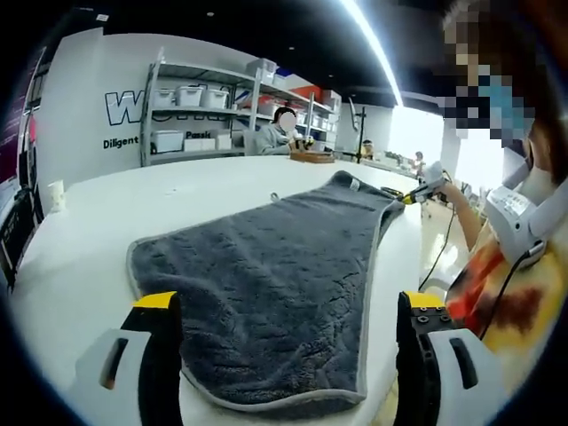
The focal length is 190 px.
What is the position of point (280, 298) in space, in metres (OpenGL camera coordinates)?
(-0.007, -0.087, -0.174)

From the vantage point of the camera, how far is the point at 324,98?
460.7cm

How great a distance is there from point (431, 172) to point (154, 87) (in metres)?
2.39

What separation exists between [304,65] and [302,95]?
2.944 ft

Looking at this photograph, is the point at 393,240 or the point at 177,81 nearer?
the point at 393,240

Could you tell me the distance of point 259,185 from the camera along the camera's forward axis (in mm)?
584

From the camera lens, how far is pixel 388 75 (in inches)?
101.65

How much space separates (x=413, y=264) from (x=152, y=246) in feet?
1.32

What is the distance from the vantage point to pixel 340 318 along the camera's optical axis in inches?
6.02

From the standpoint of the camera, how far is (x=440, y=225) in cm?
262.3

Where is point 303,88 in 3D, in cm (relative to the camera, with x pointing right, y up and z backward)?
(40.4, 318.4, -405.2)

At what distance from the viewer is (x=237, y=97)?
9.080ft

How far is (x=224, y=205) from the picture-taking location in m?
0.39

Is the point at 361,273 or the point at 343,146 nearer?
the point at 361,273

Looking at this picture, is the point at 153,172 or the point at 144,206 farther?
the point at 153,172

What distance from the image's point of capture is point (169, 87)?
1786 mm

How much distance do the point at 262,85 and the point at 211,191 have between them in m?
2.86
